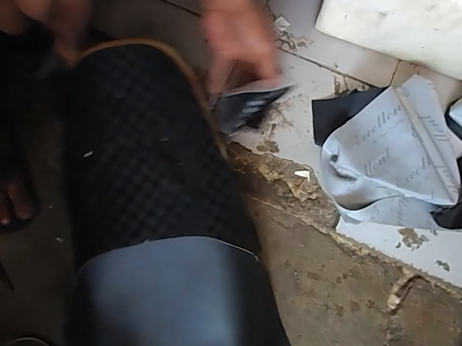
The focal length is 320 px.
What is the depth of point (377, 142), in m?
0.545
